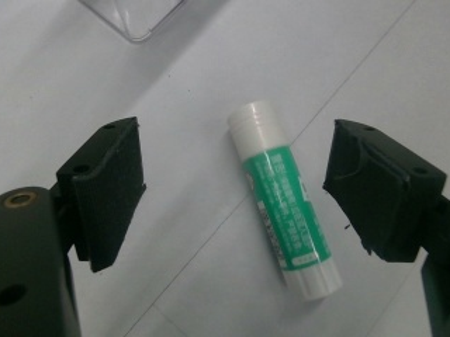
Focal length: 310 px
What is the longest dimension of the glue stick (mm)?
95
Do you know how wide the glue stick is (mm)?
23
